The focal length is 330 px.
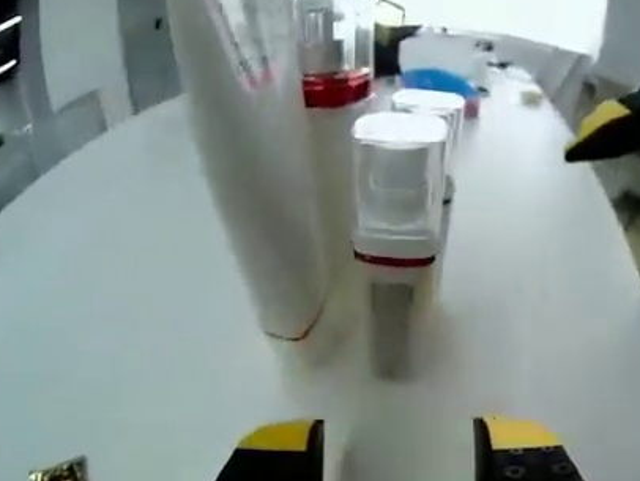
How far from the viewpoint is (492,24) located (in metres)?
1.555

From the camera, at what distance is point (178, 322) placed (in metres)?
0.206

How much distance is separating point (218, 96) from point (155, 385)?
0.165m

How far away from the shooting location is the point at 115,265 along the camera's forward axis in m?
0.269

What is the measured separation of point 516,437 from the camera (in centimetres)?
7.2

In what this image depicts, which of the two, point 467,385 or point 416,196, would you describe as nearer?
point 416,196

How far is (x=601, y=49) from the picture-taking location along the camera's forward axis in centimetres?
120.2

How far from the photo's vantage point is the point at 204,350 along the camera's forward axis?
0.608 feet

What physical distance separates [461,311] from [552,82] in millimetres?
2149

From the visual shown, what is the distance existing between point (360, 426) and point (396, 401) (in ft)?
0.074

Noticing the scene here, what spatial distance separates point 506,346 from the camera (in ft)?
0.523

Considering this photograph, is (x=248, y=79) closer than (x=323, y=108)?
Yes

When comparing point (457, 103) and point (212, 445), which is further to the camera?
point (212, 445)

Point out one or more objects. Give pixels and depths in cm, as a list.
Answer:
- tall white tube (248, 126): 8.8 cm

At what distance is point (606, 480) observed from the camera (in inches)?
3.22

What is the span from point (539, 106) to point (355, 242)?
73.6 centimetres

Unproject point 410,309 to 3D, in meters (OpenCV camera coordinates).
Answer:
(0.033, 0.025, 0.116)

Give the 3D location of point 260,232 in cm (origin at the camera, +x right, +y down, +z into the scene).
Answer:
(-1.9, -0.3, 10.9)
